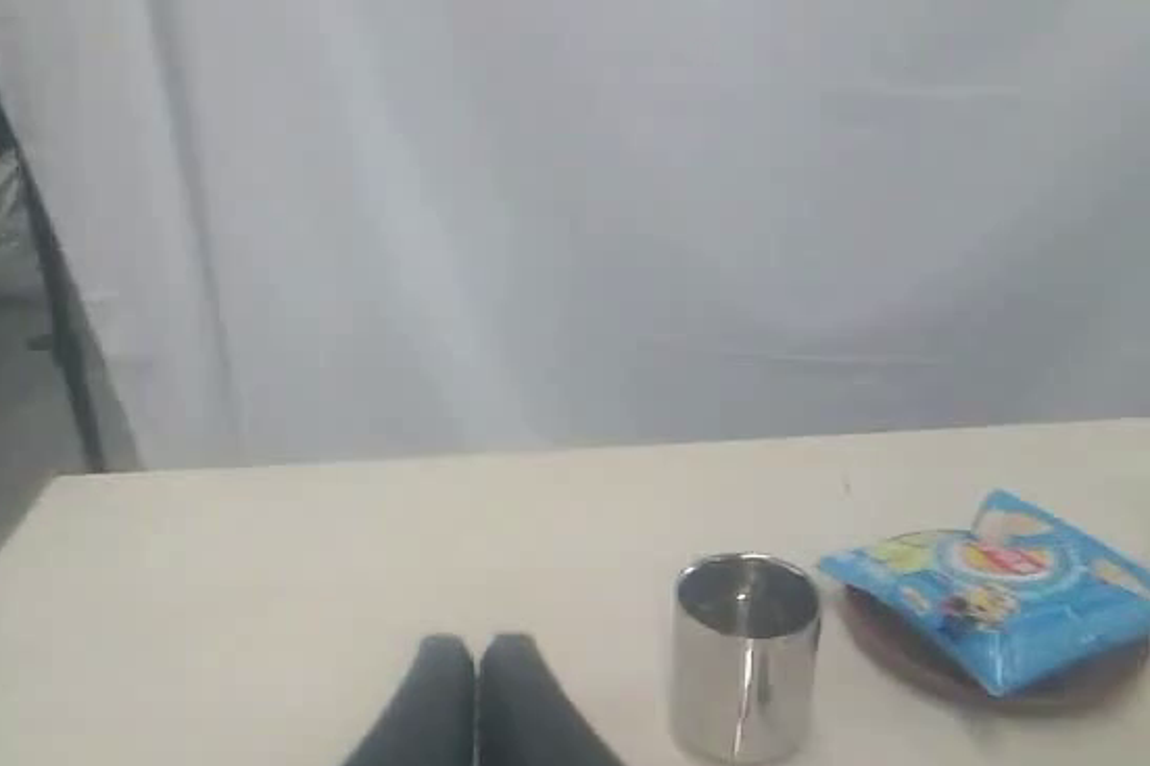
### If the cup were shoved to the right across the picture, would it head toward the edge or the middle?
A. the edge
B. the middle
A. the edge

### In a 1x2 grid whose cells are indexed by decreasing x, which cell contains the blue chip bag near [1021, 595], column 0 or column 1?
A. column 0
B. column 1
A. column 0

